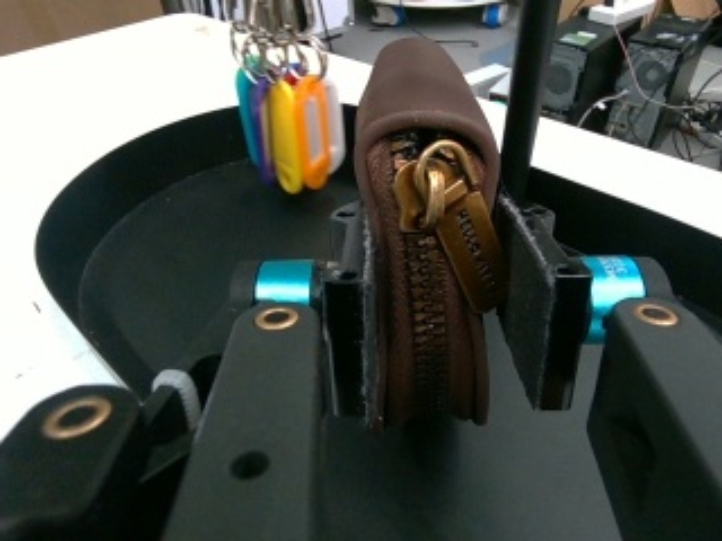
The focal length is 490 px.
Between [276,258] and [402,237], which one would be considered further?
[276,258]

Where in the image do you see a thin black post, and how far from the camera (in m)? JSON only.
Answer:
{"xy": [531, 91], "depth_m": 0.155}

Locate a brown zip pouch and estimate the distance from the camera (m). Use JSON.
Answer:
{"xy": [425, 226], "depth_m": 0.098}

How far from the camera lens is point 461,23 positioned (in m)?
2.56

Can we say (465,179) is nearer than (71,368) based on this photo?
Yes

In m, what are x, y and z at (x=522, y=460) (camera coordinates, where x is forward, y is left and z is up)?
(0.133, -0.045, -0.053)

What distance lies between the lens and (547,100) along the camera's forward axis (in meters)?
1.33

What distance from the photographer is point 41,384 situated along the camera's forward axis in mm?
167

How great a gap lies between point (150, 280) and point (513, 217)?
0.15 m

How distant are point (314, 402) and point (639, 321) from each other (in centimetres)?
4.8

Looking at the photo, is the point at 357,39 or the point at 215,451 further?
the point at 357,39

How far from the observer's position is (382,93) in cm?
11.2

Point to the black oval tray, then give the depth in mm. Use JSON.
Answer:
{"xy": [136, 226], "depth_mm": 227}

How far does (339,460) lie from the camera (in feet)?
0.45

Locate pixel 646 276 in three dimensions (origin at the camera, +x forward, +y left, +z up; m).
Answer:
(0.080, -0.049, -0.001)

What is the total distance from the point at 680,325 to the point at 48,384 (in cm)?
18.0

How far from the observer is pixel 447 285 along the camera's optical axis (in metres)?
0.10

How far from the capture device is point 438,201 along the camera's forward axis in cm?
9.6

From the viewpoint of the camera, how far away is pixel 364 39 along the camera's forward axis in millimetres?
2389
